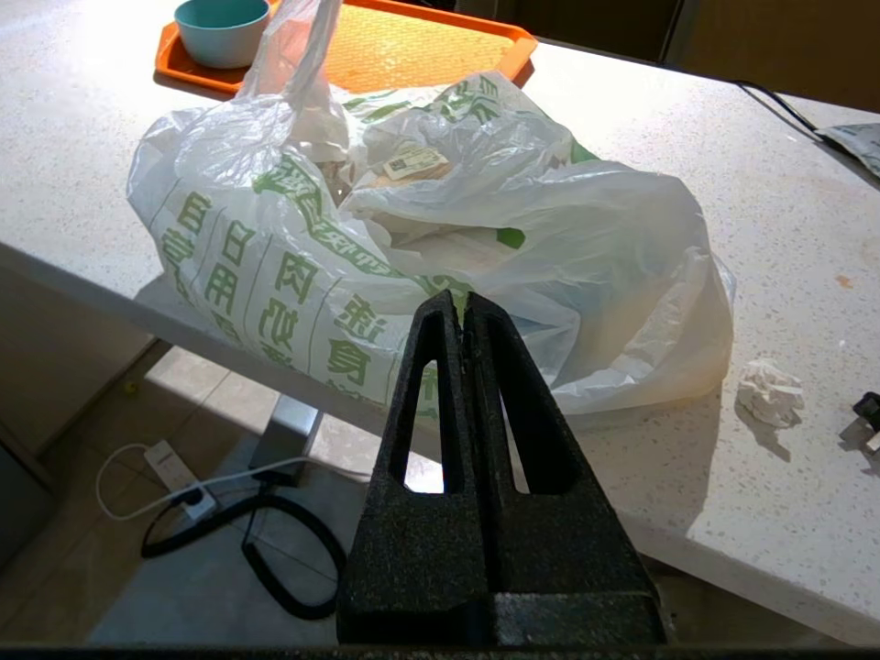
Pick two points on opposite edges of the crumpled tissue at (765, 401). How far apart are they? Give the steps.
Real size ~ 3.4 cm
Endpoints: (755, 418), (785, 373)
Size in pixels = sqrt((785 - 755)**2 + (418 - 373)**2) = 54 px
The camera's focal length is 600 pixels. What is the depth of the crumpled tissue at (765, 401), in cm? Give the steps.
Depth = focal length * real size / size in pixels = 600 * 3.4 / 54 = 37.8 cm
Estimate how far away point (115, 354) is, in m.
1.272
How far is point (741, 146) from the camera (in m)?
0.599
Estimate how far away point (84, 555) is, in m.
1.126
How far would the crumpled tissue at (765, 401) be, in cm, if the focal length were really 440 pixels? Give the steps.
Depth = focal length * real size / size in pixels = 440 * 3.4 / 54 = 27.7 cm
